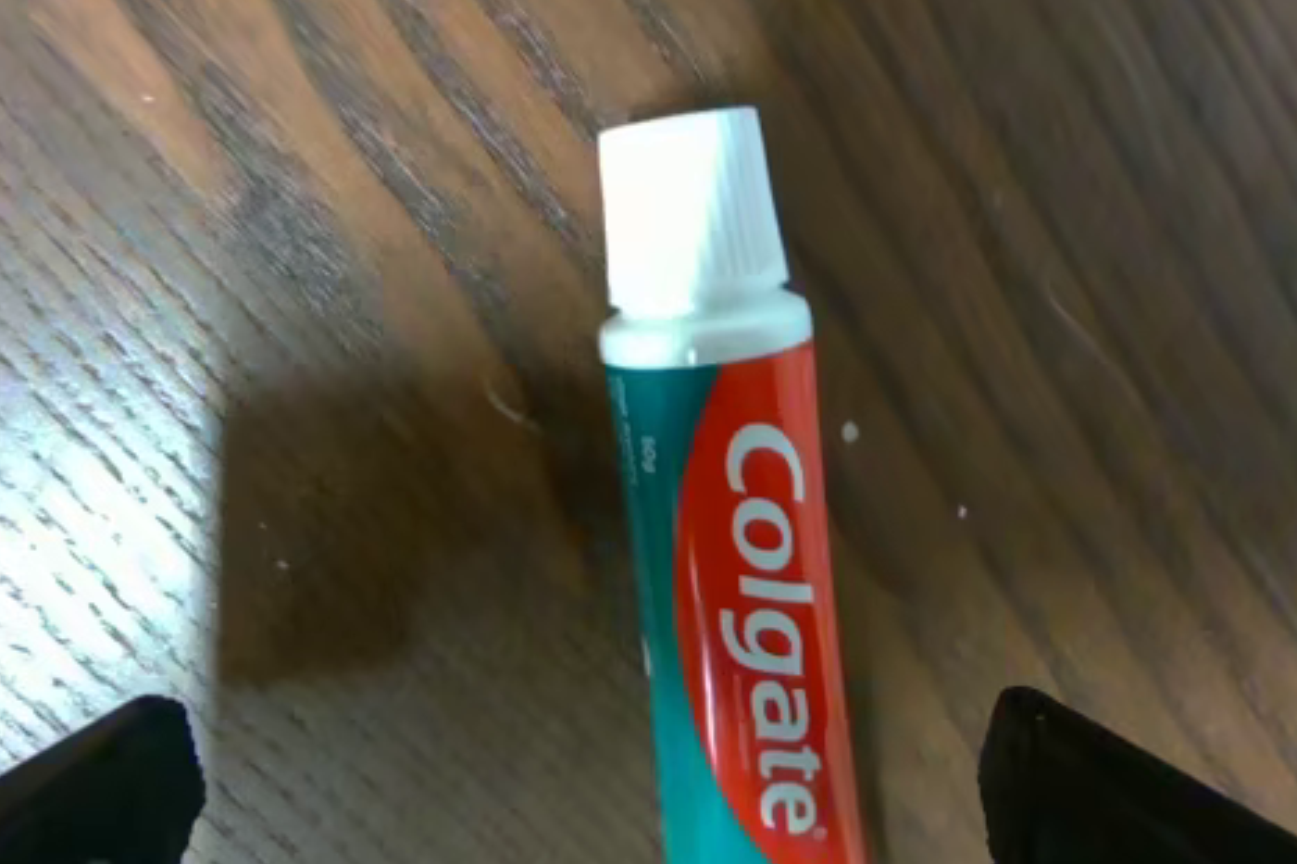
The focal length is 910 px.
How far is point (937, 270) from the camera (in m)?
0.111
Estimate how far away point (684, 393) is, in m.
0.089
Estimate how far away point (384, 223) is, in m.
0.103
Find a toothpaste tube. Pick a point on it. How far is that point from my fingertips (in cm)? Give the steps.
Where the fingertips would meet: pixel (560, 741), depth ≈ 9.5 cm
Toothpaste tube: pixel (706, 340), depth ≈ 8.8 cm
Ahead = object depth − fingertip depth = 8.8 − 9.5 = -0.7 cm
Right of the fingertips ≈ 1.4 cm
Down from the fingertips ≈ -4.2 cm
Distance = √(ahead² + right² + down²) = √((-0.7)² + 1.4² + (-4.2)²) = 4.5 cm
